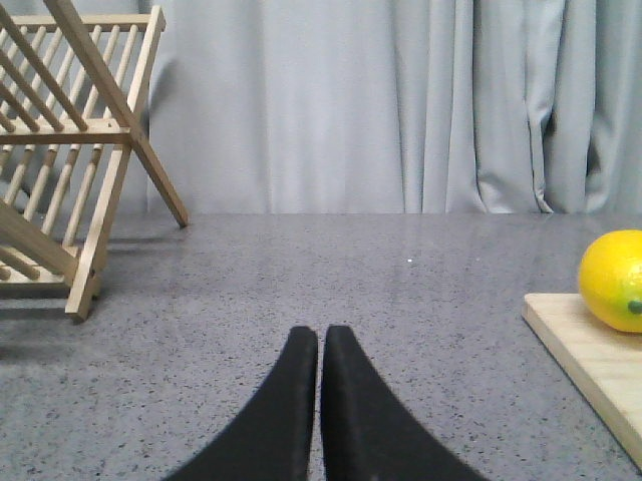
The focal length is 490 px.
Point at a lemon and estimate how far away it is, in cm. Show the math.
Pixel: (609, 276)
Edges: (609, 232), (609, 325)
Span in the image = 325 - 232 = 93 px
Real span ~ 6.2 cm
Depth = focal length * real span / span in the image = 490 * 6.2 / 93 = 32.7 cm
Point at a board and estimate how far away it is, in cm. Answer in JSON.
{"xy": [600, 356], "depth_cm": 30.5}
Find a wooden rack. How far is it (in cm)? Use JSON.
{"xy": [76, 50], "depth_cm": 38.1}
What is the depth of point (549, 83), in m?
0.645
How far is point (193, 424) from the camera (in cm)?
27.6
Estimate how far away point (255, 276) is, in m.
0.488
